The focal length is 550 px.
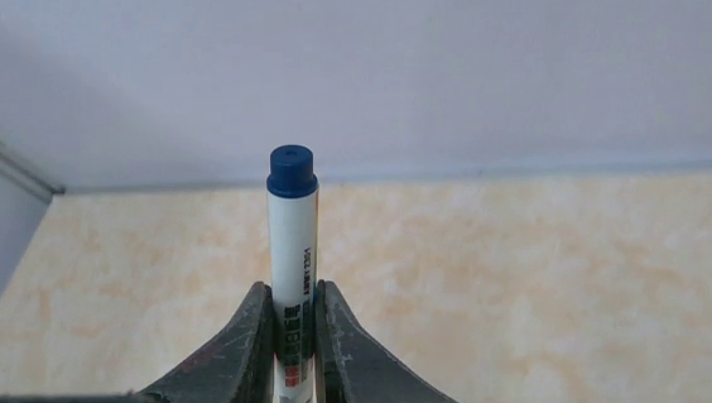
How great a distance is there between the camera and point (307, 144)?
527 millimetres

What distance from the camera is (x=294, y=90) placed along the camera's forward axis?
18.15 inches

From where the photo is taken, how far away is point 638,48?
348mm

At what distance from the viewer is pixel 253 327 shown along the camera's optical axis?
0.343ft

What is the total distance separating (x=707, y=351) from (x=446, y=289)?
173 mm

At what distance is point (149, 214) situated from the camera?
0.647 meters

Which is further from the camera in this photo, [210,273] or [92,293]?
[92,293]

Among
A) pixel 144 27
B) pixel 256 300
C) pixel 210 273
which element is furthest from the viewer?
pixel 210 273

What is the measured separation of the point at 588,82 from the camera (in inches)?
14.97

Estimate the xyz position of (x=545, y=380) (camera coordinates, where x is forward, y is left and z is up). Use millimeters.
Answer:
(375, -128, -121)

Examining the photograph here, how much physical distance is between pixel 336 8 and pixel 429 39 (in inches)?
2.64

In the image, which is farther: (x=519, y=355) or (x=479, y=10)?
(x=519, y=355)

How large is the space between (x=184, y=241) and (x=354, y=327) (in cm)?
52.2

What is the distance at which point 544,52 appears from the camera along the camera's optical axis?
366 mm

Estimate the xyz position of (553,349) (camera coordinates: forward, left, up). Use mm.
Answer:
(385, -136, -102)

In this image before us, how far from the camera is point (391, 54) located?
401mm

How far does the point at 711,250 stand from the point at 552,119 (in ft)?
0.449

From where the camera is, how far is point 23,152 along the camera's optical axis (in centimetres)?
71.3

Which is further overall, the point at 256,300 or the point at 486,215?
the point at 486,215

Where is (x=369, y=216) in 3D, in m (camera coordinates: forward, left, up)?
(0.511, -0.011, -0.014)

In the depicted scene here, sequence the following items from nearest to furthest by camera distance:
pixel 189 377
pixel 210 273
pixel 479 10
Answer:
pixel 189 377, pixel 479 10, pixel 210 273

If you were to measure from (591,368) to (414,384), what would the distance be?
33.3 centimetres

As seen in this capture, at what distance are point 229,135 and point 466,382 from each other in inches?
12.83
